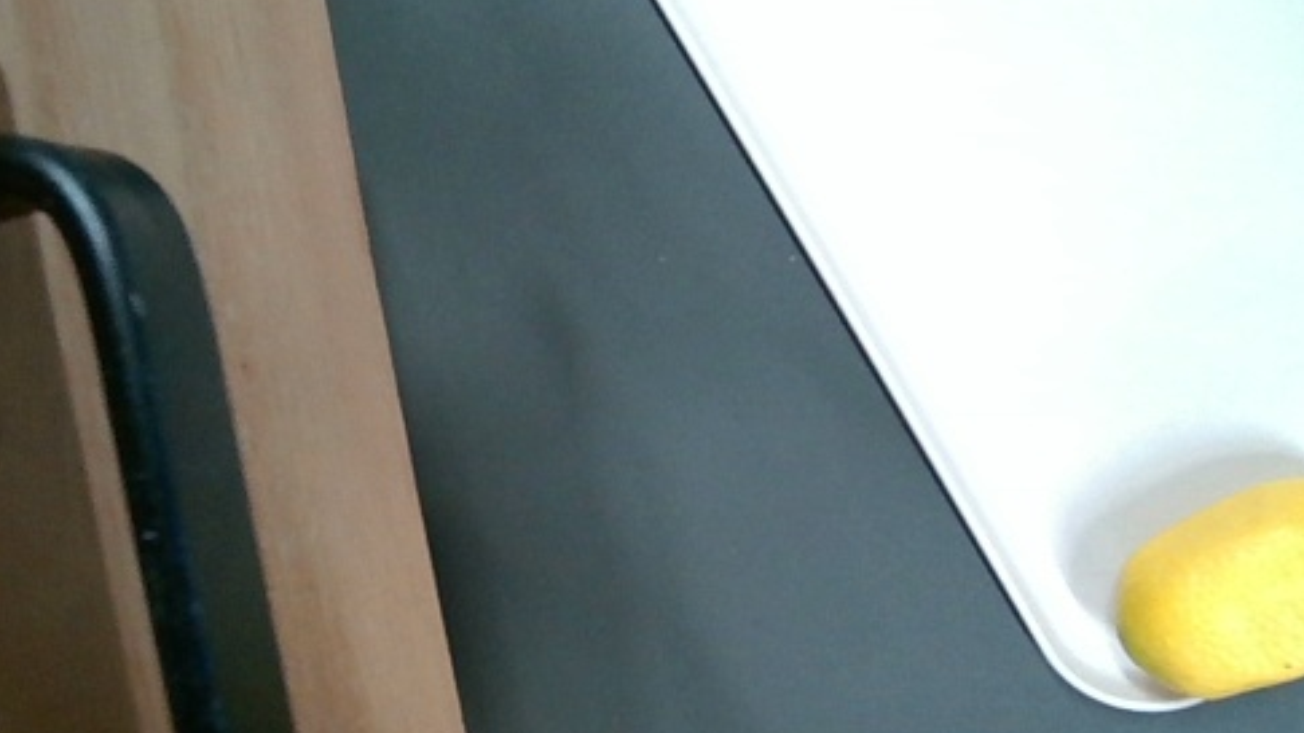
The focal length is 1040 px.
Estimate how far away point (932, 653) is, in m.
0.367
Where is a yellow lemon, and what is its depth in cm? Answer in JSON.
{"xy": [1281, 581], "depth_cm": 28.9}
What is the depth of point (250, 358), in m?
0.186
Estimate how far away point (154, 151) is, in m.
0.172
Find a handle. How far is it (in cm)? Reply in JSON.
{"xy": [116, 221], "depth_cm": 10.9}
